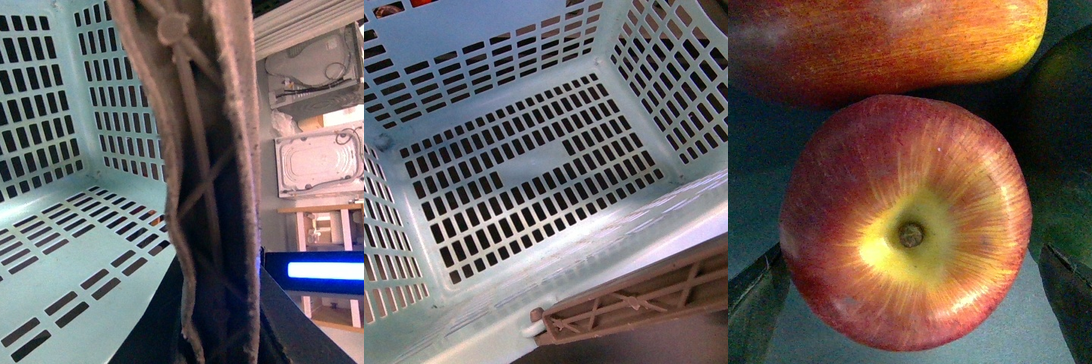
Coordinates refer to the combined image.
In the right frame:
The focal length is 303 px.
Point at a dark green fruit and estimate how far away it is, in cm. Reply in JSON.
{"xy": [1084, 145], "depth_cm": 8.5}
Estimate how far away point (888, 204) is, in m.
0.07
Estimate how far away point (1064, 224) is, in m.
0.10
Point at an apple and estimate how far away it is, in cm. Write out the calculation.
Position in the image: (905, 224)
Edge pixels: (865, 343), (945, 103)
Size in the image = sqrt((945 - 865)^2 + (343 - 103)^2) = 253 px
Physical size ≈ 6.5 cm
Distance from the camera = focal length * physical size / size in the image = 303 * 6.5 / 253 = 7.8 cm
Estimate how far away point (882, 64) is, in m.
0.08
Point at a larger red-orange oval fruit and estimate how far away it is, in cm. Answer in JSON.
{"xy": [860, 45], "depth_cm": 7.9}
